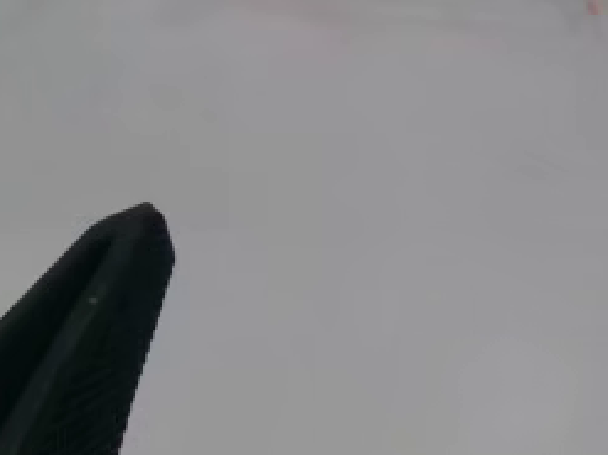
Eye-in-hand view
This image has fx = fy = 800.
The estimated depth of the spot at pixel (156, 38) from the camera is 45.4cm.
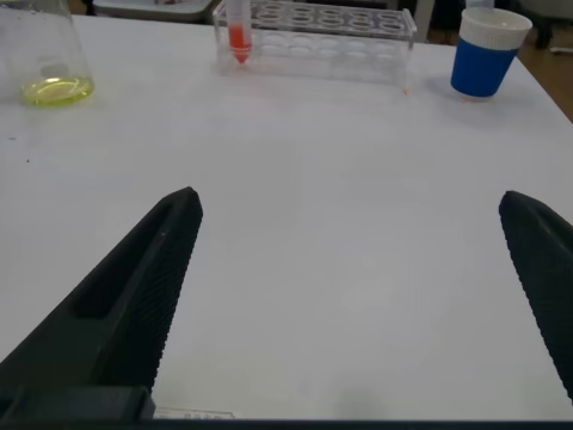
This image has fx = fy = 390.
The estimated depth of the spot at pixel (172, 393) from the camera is 22.0cm.
